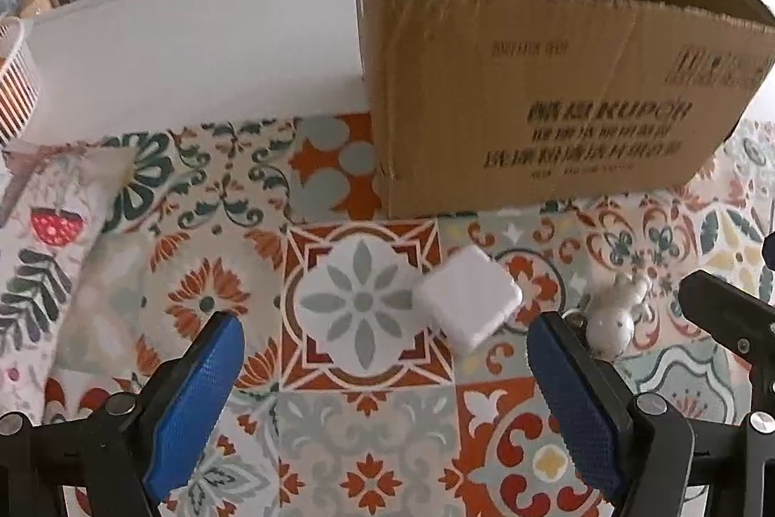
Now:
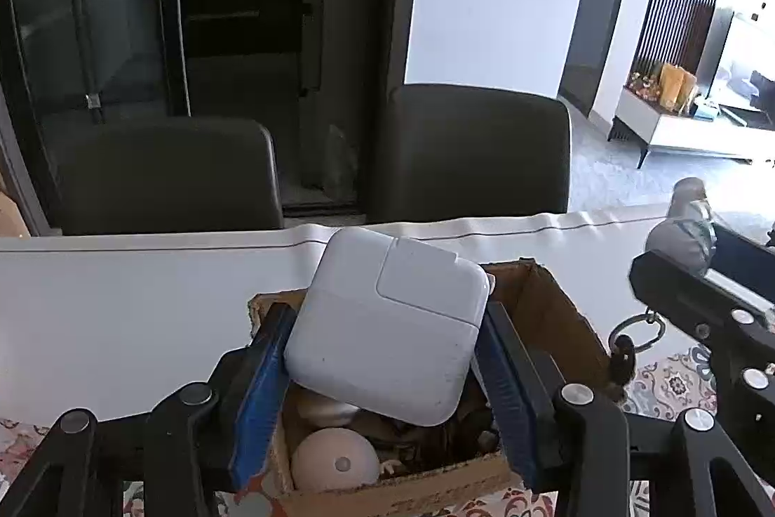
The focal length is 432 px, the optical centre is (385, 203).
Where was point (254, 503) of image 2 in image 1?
[327, 181]
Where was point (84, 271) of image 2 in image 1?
[149, 3]
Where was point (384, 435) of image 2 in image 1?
hidden
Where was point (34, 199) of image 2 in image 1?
hidden
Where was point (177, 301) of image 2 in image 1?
[253, 5]
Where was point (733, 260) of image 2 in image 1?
moved
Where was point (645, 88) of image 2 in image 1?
out of view
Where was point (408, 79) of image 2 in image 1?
out of view
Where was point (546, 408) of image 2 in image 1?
on the gripper
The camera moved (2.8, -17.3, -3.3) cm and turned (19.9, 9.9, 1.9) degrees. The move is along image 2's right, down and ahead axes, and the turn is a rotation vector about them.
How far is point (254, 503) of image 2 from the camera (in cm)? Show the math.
Same point in image 1: (327, 181)
Lens distortion: too large to triangulate
Depth by eye ~ 29.2 cm
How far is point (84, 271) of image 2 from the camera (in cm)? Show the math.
Same point in image 1: (149, 3)
Lens distortion: too large to triangulate
Depth by eye ~ 46.7 cm
